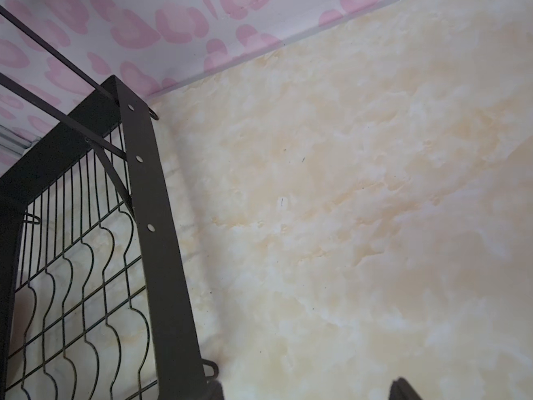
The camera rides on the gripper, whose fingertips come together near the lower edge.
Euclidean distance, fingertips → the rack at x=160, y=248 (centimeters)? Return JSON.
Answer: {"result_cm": 21.9}
